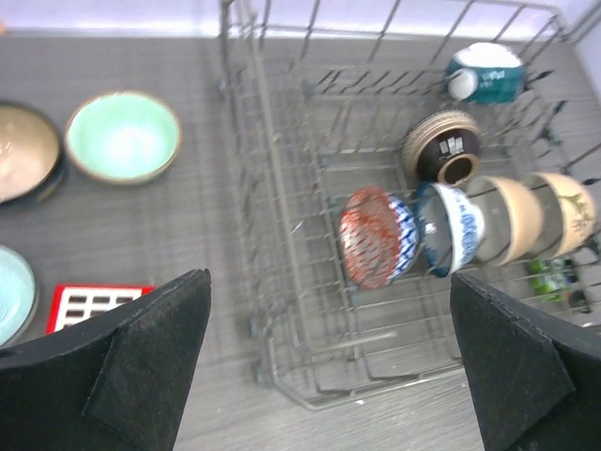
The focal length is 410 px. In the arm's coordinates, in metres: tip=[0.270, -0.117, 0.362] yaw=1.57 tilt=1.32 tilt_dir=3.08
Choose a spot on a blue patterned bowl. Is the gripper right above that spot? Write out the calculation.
Blue patterned bowl: at (407, 225)
Where the gripper would land: (252, 371)
Gap right in the image ~ 0.140 m
Gap up in the image ~ 0.141 m
Image right, in the arm's axes = (cos(yaw), sin(yaw)) = (cos(1.57), sin(1.57)) = (0.001, 1.000)
Image up, in the arm's axes = (-sin(yaw), cos(yaw)) = (-1.000, 0.001)
Move = gap right * image right + gap up * image up = 0.140 * (0.001, 1.000) + 0.141 * (-1.000, 0.001) = (-0.141, 0.140) m
Target = tip + move = (0.270, -0.117) + (-0.141, 0.140) = (0.129, 0.023) m
Length of the move = sqrt((-0.141)**2 + 0.140**2) = 0.199 m
Lined up (within 0.02 m)? 0.199 >= 0.02, so no
